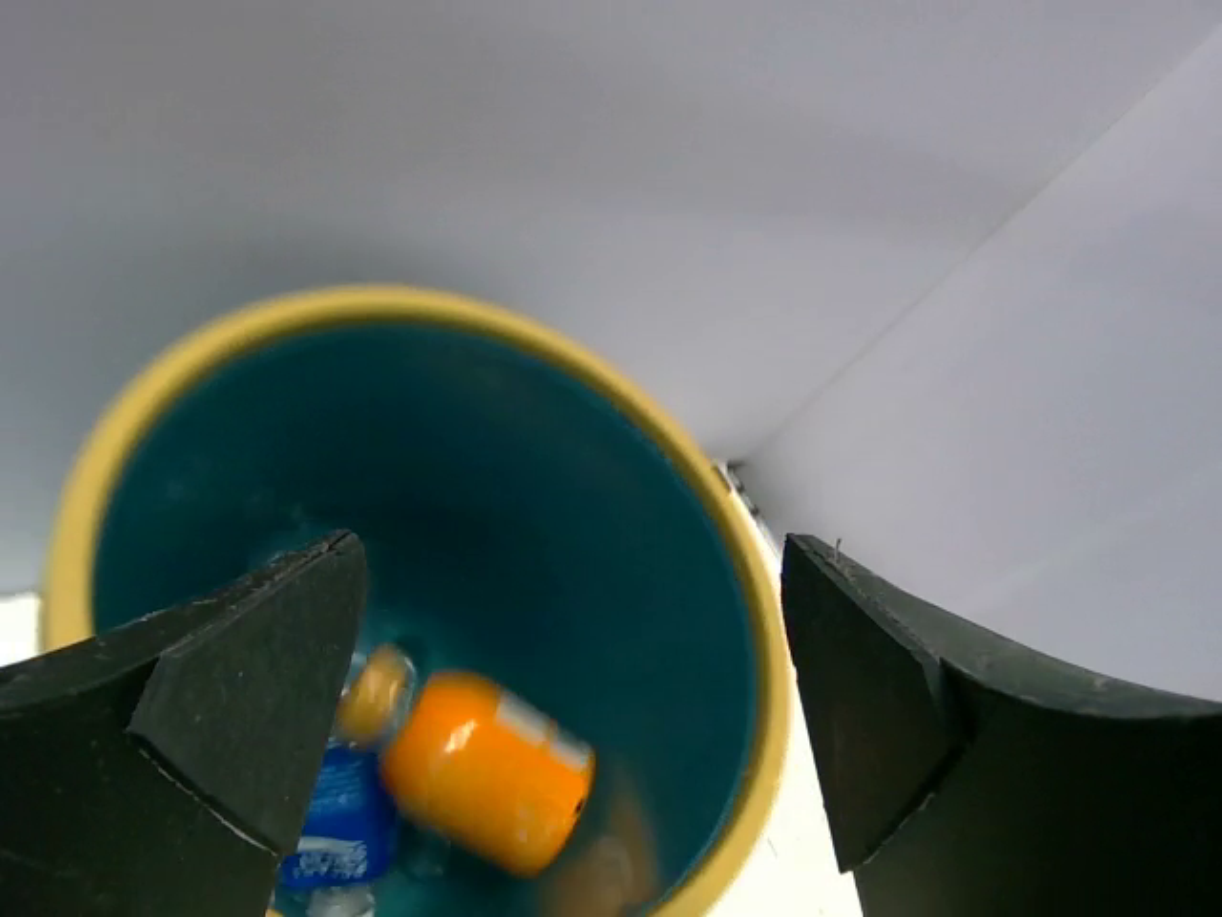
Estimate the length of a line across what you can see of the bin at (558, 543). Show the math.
Real span: about 24.6 cm
Opposite edges: (152, 365), (751, 848)
Span in pixels = sqrt((751 - 152)^2 + (848 - 365)^2) = 769 px
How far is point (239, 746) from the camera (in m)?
0.099
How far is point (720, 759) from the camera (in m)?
0.285
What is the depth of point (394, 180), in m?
0.307
